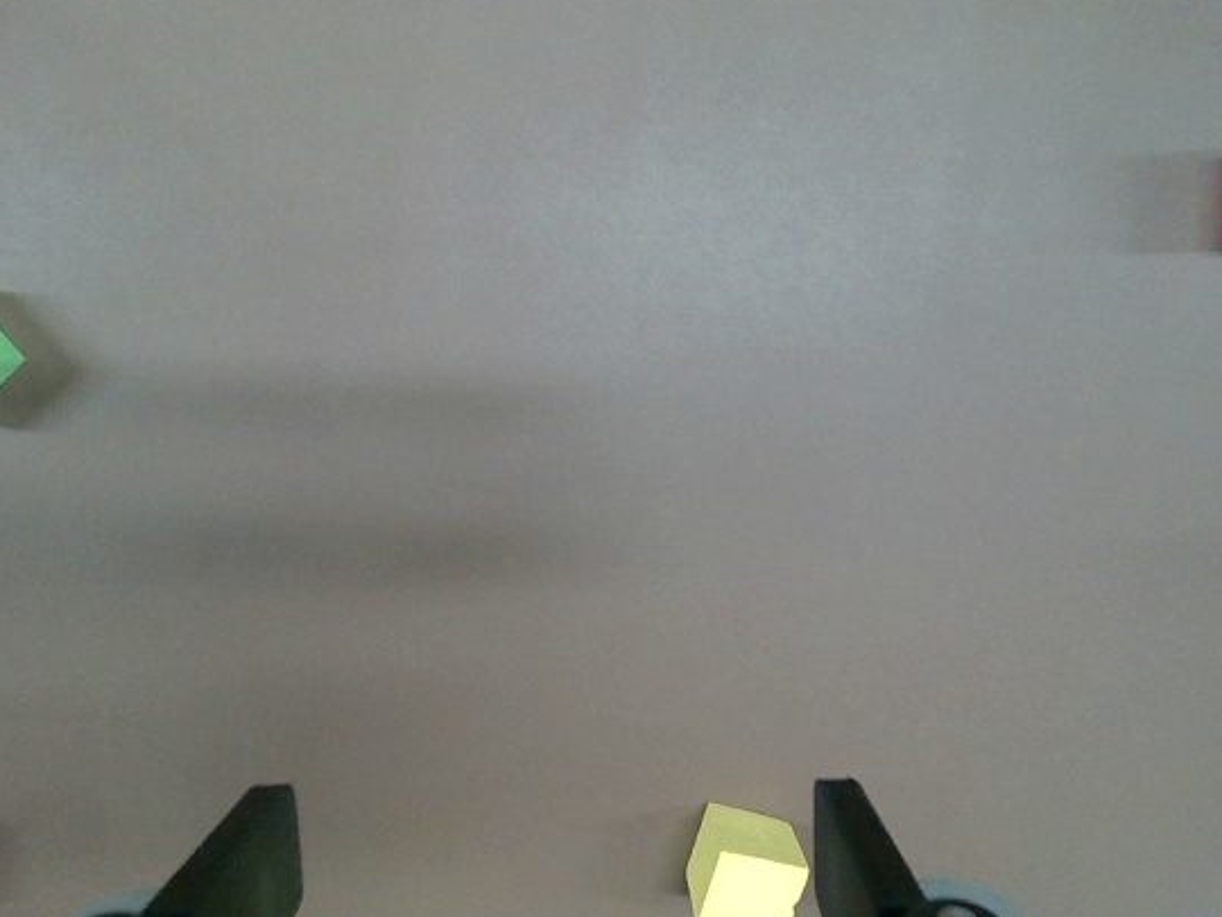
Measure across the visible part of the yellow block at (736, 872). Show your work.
Actual size ≈ 8.2 cm
Opposite edges: (688, 861), (802, 889)
Size in pixels = √((802 - 688)² + (889 - 861)²) = 117 px
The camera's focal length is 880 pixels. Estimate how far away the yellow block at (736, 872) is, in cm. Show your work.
Depth = focal length · actual size / size in pixels = 880 · 8.2 / 117 = 61.7 cm
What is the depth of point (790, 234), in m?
0.550
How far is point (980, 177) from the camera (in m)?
0.547
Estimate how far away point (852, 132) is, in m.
0.540
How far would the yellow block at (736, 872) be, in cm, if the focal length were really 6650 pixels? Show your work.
Depth = focal length · actual size / size in pixels = 6650 · 8.2 / 117 = 466.1 cm
